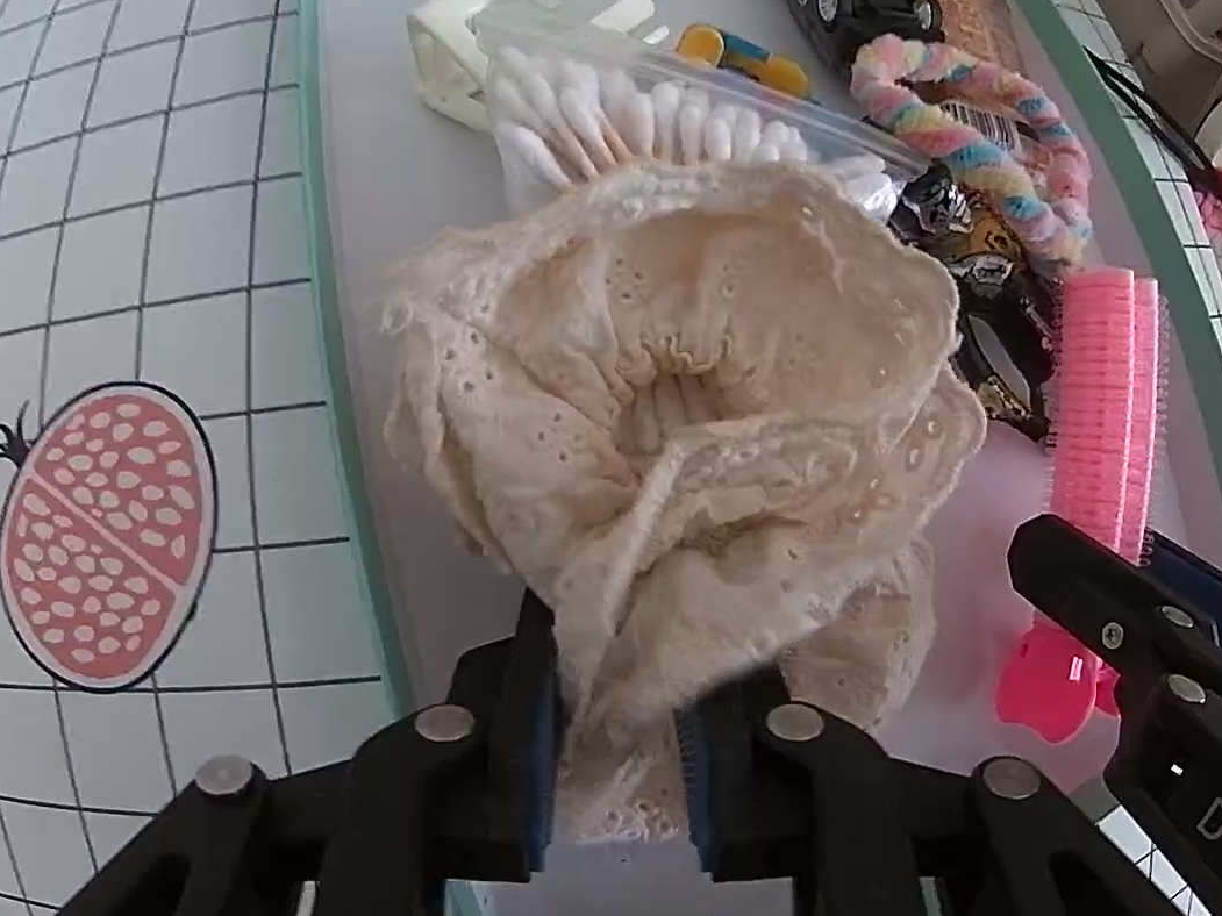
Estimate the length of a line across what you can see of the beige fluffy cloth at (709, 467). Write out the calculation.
True size ≈ 6.7 cm
Opposite edges: (498, 560), (944, 364)
Size in the image = √((944 − 498)² + (560 − 364)²) = 487 px
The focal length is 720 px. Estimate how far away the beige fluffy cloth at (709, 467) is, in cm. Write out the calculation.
Depth = focal length × true size / size in the image = 720 × 6.7 / 487 = 9.9 cm
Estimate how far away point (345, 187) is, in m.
0.153
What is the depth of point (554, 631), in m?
0.091
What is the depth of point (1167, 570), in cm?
12.4
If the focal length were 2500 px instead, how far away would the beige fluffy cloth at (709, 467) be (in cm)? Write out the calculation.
Depth = focal length × true size / size in the image = 2500 × 6.7 / 487 = 34.4 cm
